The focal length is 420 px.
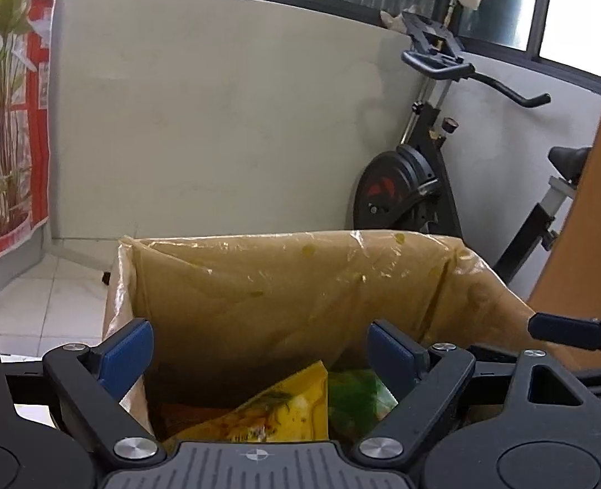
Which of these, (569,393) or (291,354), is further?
(291,354)

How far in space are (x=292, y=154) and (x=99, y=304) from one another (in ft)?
3.029

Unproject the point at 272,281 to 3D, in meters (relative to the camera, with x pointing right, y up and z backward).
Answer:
(-0.021, -0.027, -0.310)

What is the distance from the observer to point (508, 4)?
137.9cm

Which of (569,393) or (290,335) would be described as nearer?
(569,393)

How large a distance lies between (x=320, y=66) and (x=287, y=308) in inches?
54.07

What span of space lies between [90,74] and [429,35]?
1177mm

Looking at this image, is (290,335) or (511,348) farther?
(290,335)

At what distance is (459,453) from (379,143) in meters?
1.761

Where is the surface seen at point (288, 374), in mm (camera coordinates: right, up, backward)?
(-9, -112, -349)

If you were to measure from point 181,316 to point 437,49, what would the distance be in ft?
4.150

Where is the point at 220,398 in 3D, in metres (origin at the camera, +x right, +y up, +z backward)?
(-0.068, -0.135, -0.342)

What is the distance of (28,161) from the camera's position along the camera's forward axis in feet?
3.374

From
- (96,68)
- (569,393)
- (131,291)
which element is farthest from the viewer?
(96,68)

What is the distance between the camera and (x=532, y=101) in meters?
1.104

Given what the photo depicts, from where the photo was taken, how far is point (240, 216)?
1.694 meters

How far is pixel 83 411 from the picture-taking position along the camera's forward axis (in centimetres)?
6.6

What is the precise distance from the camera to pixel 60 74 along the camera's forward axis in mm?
1172

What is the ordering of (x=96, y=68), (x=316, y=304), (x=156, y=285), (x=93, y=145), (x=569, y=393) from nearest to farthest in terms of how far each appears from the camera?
(x=569, y=393)
(x=156, y=285)
(x=316, y=304)
(x=96, y=68)
(x=93, y=145)

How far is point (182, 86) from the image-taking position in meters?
1.356

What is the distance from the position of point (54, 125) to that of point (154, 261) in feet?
4.300

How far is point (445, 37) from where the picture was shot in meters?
1.276

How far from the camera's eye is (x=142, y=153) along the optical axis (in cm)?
142.0
